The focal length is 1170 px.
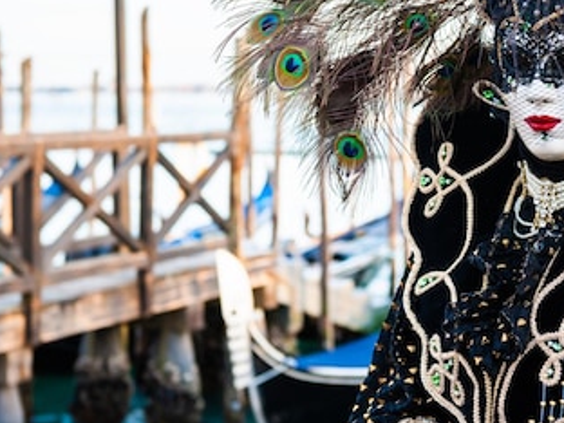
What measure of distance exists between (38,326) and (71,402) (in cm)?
286

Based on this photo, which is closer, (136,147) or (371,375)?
(371,375)

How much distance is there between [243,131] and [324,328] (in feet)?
5.90

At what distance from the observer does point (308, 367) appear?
27.6ft

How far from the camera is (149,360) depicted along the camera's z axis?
9.67 m

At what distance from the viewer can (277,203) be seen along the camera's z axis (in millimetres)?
10335

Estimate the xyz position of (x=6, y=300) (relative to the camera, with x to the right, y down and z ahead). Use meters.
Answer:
(-1.69, 0.55, 7.39)

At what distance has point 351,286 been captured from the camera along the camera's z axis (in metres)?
10.4

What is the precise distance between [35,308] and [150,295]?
4.60ft

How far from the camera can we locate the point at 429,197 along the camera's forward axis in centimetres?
179

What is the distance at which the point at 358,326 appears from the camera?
33.9ft

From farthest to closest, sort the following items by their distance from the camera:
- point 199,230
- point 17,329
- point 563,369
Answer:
point 199,230 → point 17,329 → point 563,369

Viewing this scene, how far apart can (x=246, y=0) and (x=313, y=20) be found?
12 centimetres

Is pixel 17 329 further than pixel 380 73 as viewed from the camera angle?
Yes

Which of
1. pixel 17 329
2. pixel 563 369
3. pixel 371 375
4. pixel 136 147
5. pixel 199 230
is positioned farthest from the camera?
pixel 199 230

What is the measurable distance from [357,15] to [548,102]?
0.41 metres

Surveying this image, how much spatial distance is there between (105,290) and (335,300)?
2.76 meters

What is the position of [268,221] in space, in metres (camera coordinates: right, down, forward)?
(-0.14, 0.10, 12.45)

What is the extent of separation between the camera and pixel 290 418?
8529 mm

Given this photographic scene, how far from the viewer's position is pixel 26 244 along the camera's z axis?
24.0 feet

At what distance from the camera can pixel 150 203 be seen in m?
8.71

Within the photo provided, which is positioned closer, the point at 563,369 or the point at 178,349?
the point at 563,369

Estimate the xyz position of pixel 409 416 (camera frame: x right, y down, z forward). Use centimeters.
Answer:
(18, 30, 169)
